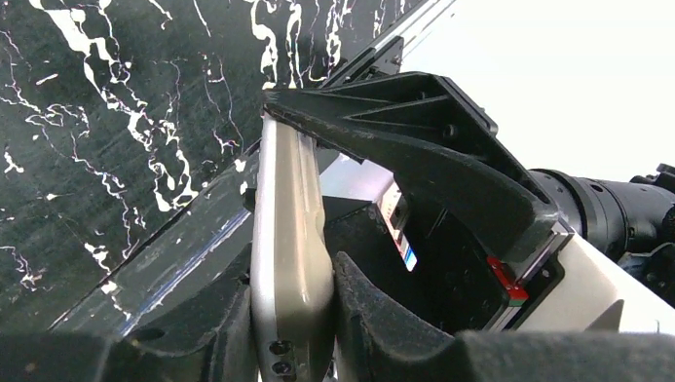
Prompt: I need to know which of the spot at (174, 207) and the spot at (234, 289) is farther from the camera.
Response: The spot at (174, 207)

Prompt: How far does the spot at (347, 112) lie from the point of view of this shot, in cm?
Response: 17.9 cm

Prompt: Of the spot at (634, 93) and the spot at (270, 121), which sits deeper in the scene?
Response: The spot at (634, 93)

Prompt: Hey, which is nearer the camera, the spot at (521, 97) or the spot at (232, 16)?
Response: The spot at (232, 16)

